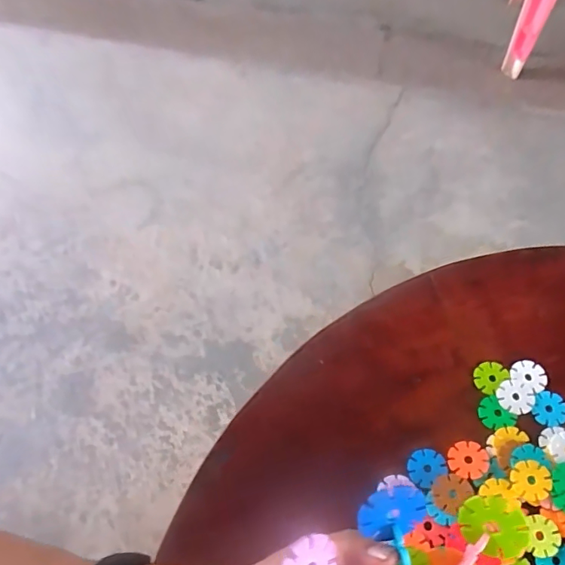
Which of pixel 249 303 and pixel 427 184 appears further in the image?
pixel 427 184

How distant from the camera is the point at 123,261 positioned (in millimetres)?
1143

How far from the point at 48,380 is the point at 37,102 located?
0.80 metres

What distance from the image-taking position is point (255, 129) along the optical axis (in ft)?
4.44

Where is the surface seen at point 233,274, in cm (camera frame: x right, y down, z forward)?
(-10.3, -0.5, 114.3)

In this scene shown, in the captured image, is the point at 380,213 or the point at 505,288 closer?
the point at 505,288

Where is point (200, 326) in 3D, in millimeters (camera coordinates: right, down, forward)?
(-172, 104, 1076)

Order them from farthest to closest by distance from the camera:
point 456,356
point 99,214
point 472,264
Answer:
point 99,214 > point 472,264 > point 456,356

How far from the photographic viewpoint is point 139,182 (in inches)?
50.98

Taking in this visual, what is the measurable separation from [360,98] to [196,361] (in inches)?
33.41

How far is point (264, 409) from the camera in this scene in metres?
0.39

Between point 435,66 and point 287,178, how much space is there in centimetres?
56.6

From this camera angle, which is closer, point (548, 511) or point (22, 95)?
point (548, 511)

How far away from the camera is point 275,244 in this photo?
1.19 m

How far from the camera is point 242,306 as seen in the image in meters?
1.12

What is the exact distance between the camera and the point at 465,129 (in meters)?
1.36

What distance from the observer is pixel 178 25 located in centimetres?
160.2

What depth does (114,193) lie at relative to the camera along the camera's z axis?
1264 mm

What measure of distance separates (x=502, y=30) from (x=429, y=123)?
41.3 cm

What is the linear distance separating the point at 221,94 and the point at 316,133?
0.844ft

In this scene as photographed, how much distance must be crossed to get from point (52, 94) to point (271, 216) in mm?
698

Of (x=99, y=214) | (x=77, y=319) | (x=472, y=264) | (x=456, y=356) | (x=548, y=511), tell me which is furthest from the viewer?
(x=99, y=214)

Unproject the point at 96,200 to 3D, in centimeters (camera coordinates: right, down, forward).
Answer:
(-41.8, -16.9, 124.2)
